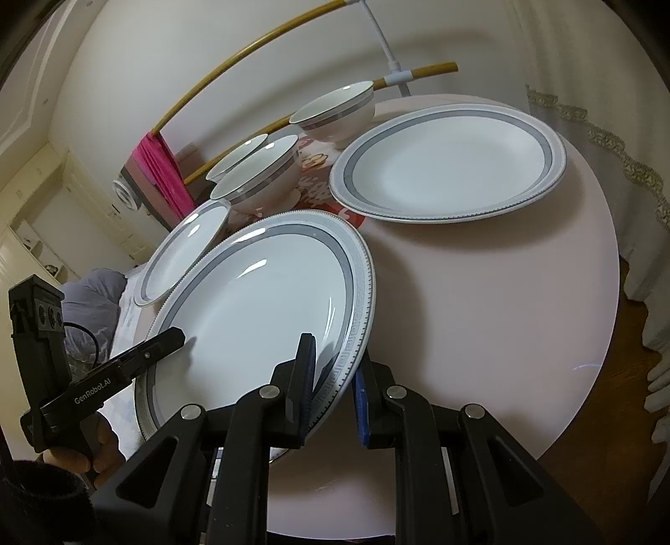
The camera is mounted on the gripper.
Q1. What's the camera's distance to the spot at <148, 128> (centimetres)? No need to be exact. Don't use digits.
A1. One hundred fifty centimetres.

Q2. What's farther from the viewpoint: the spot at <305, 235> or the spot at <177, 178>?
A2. The spot at <177, 178>.

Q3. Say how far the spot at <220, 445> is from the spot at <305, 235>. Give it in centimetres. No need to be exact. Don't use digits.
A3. Fifteen centimetres.

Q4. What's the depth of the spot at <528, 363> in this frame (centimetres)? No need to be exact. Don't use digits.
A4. Ten centimetres.

